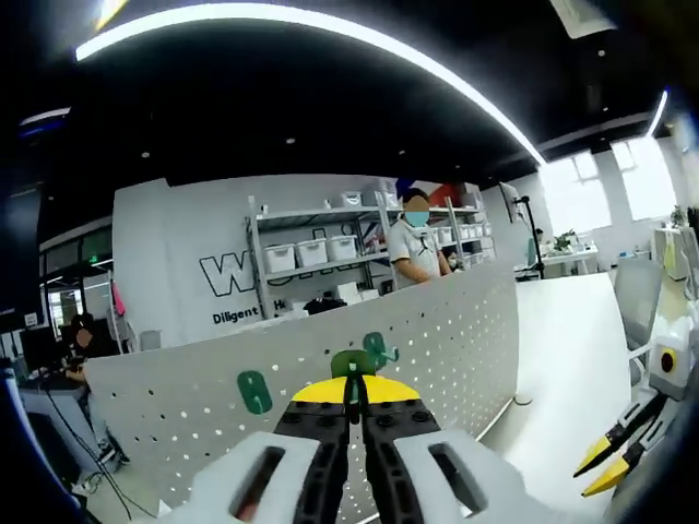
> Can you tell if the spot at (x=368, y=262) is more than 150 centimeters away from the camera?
yep
